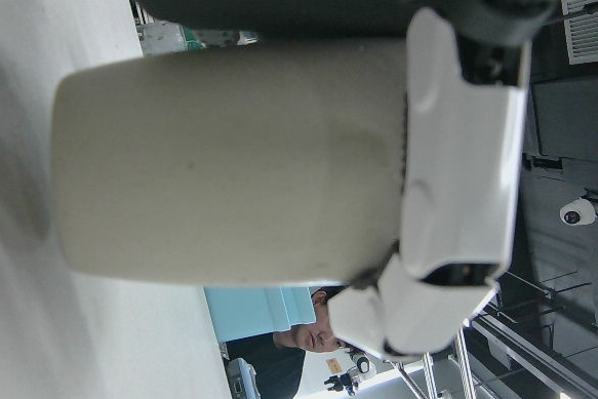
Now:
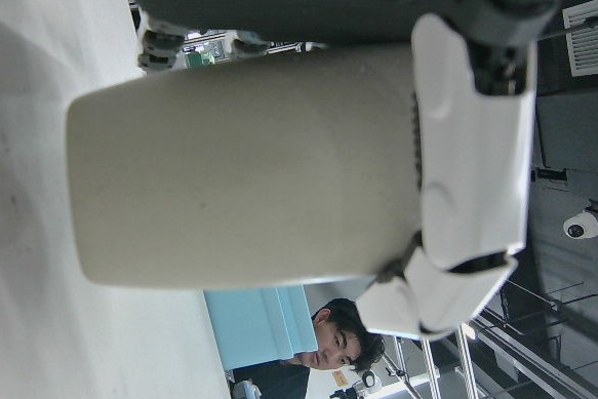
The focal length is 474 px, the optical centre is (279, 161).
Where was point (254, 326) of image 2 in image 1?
[251, 300]
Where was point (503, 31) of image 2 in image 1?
on the gripper
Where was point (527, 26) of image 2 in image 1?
on the gripper
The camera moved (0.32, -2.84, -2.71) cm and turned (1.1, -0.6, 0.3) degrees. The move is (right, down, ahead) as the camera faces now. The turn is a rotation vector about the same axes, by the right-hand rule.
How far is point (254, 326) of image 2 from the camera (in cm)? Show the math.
Match in image 1: (251, 300)
Lens distortion: small
Corrected for the turn = (251, 300) rotated by (-1.1, 0.6, -0.3) degrees = (257, 310)
Parallax in y = 310 - 326 = -16 px
Pixels from centre = 310 - 161 = 149 px
Depth = (focal length × move down - pixels from centre × move ahead) / parallax = (474 × (-2.84) - 149 × (-2.71)) / (-16) = (-1346.16 - (-403.79)) / (-16) = -942.37 / (-16) = 58.9 cm
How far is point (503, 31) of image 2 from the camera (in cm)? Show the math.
Match in image 1: it moves with the camera, so can't triangulate
Depth by eye ≈ 7.7 cm
